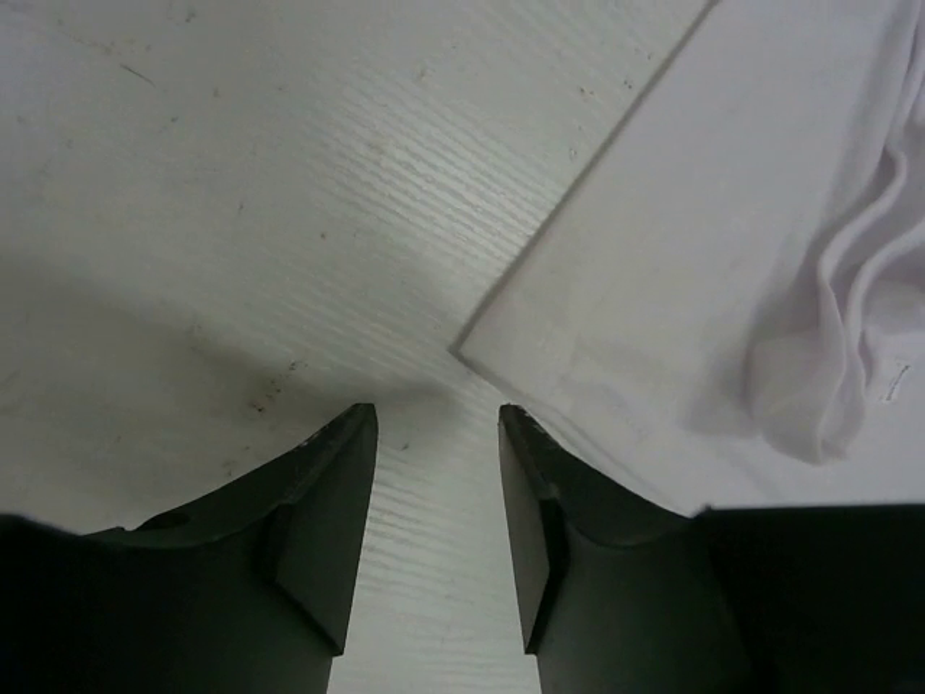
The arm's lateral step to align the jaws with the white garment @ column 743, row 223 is 10.5 cm right.
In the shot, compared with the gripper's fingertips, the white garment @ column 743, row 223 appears higher.
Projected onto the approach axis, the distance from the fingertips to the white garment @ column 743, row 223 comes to 7.4 cm.
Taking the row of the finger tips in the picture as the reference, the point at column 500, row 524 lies below it.
